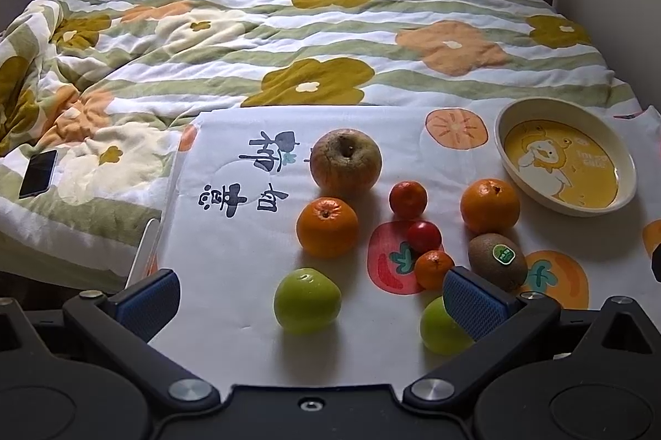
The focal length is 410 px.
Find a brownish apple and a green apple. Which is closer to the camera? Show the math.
Brownish apple: pixel (344, 161), depth ≈ 40.1 cm
Green apple: pixel (307, 297), depth ≈ 31.6 cm
Comparison: 31.6 < 40.1
Answer: green apple
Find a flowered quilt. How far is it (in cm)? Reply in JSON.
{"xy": [105, 83], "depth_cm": 100.1}
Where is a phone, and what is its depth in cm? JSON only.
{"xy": [35, 183], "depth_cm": 74.3}
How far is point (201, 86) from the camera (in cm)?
94.1
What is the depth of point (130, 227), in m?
0.669
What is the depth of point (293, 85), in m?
0.896
